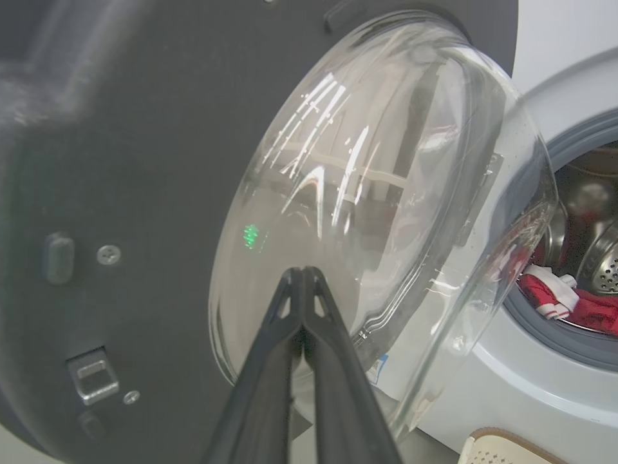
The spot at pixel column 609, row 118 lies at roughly 32 cm from the camera.
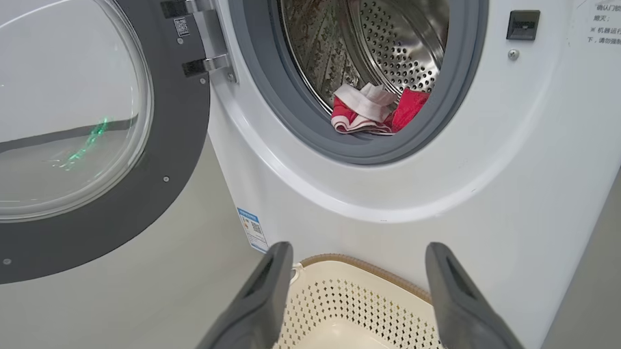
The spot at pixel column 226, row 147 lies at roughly 63 cm from the camera.
